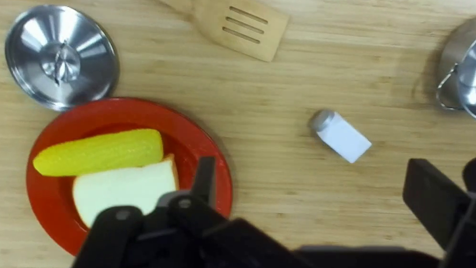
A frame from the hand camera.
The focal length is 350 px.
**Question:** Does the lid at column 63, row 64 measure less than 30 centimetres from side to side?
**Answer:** yes

